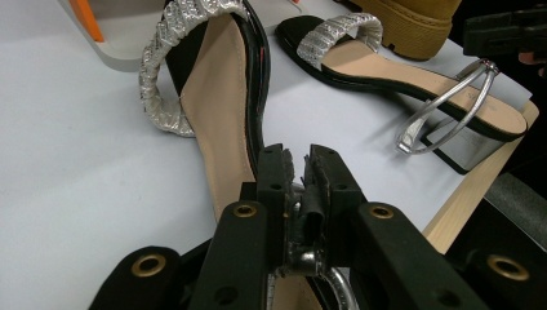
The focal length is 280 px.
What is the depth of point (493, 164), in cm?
29.9
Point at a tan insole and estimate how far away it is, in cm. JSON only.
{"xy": [350, 60], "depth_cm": 29.3}
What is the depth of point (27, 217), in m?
0.15
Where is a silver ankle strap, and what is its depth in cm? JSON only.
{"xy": [483, 66], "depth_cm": 21.3}
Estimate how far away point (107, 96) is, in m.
0.21
